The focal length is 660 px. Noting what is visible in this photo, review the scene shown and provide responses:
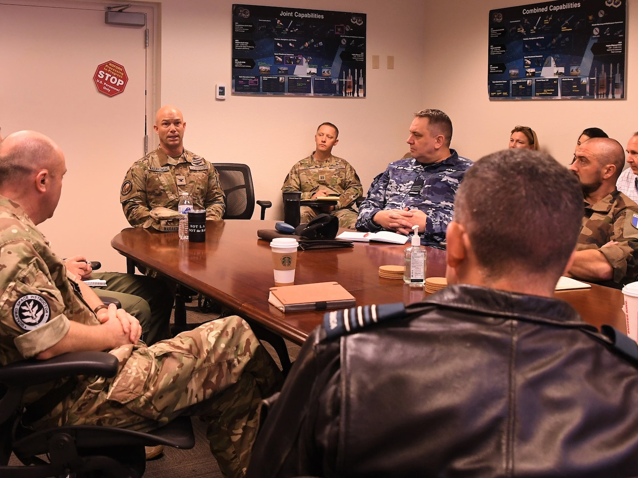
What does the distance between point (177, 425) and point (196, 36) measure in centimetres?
494

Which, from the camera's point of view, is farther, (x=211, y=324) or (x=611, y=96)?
(x=611, y=96)

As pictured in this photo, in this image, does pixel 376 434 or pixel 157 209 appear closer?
pixel 376 434

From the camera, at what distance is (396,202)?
3965mm

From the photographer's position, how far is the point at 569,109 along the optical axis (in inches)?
222

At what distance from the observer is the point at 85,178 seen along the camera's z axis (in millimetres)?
5885

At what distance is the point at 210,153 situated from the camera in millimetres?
6187

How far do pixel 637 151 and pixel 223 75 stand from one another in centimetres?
359

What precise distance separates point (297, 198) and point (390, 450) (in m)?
2.72

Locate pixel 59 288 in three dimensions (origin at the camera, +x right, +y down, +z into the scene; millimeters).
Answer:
(-758, 144, 1925)

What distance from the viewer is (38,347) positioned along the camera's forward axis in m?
1.65

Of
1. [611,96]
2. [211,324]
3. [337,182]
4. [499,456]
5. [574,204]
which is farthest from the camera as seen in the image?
[337,182]

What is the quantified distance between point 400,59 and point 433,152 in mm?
3410

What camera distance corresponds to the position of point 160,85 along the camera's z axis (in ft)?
19.5

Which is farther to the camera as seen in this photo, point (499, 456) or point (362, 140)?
point (362, 140)

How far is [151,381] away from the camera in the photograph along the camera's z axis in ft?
5.71

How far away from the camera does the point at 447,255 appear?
3.52 feet

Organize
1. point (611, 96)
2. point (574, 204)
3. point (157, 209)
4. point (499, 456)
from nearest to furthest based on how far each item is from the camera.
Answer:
1. point (499, 456)
2. point (574, 204)
3. point (157, 209)
4. point (611, 96)

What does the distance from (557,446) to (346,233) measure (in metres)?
2.59

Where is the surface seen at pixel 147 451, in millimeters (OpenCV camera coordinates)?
(-720, 891, 2767)

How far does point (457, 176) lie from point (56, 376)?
2.73m

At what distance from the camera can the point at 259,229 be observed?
3.69 meters

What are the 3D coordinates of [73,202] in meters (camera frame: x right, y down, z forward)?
(-2.18, -0.33, 5.87)
